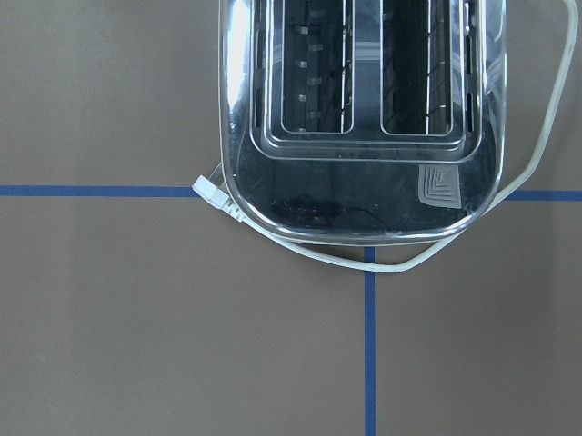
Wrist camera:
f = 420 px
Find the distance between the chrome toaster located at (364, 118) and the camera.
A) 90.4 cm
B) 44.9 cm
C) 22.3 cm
C
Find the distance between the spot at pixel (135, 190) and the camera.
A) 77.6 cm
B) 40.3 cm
B
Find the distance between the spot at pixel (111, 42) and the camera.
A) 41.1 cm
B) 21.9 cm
A
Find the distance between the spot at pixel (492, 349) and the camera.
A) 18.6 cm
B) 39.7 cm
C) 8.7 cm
B
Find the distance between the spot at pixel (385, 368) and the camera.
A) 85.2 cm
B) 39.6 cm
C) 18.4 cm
B
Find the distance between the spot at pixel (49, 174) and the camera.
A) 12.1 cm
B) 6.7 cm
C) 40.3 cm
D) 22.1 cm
C
